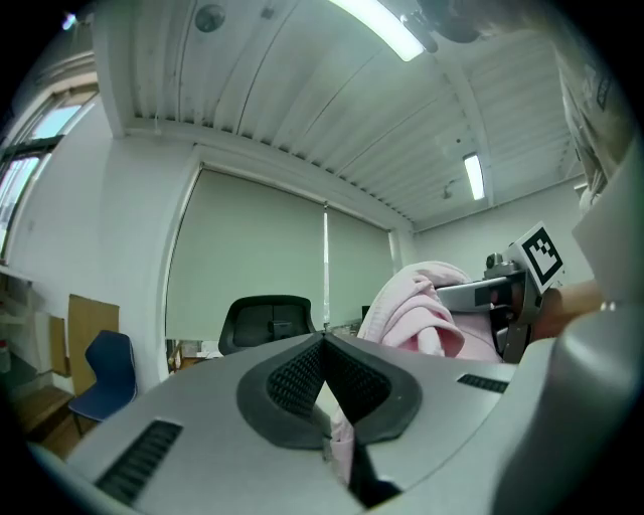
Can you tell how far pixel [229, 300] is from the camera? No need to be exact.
Approx. 131 cm
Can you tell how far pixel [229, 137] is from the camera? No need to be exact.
Approx. 130 cm
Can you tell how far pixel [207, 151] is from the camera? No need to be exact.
Approx. 124 cm
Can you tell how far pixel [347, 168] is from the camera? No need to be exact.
Approx. 201 cm
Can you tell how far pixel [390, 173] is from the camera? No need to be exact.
Approx. 206 cm
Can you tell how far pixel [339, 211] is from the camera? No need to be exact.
Approx. 245 cm
